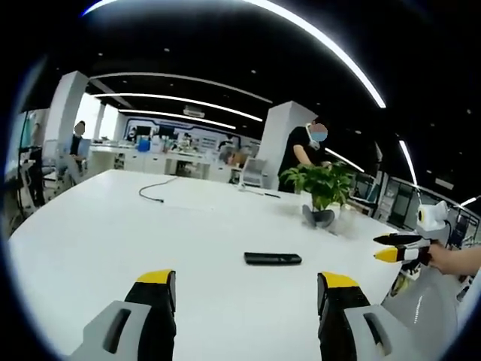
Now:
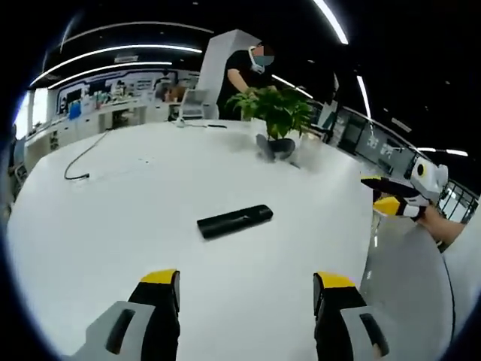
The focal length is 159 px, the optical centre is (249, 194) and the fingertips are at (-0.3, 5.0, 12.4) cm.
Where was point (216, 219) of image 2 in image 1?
[259, 255]
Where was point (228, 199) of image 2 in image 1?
[271, 247]
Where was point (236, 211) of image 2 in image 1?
[275, 254]
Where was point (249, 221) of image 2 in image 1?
[283, 262]
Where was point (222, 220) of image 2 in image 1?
[263, 257]
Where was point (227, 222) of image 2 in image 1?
[266, 259]
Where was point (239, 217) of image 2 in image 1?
[276, 258]
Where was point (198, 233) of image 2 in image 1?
[243, 260]
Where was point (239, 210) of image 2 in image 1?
[277, 253]
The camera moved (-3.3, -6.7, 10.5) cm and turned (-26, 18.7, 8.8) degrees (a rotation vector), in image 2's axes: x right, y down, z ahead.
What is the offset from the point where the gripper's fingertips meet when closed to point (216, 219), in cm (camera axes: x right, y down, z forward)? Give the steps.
In image 1: (259, 255)
Lens distortion: too large to triangulate
Estimated depth ≈ 27.9 cm
Right of the camera ≈ -5.8 cm
Down from the camera ≈ 4.6 cm
From the fingertips = (right, down, depth) - fingertips = (-5.8, 4.6, 27.9) - (-0.3, 5.0, 12.4) = (-5.5, -0.4, 15.5) cm
Between the fingers? no
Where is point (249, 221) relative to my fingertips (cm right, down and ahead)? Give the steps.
In image 1: (283, 262)
Lens distortion: too large to triangulate
Estimated depth ≈ 29.7 cm
Right of the camera ≈ 0.2 cm
Down from the camera ≈ 5.1 cm
From the fingertips = (right, down, depth) - fingertips = (0.2, 5.1, 29.7) - (-0.3, 5.0, 12.4) = (0.5, 0.1, 17.3) cm
Between the fingers? no
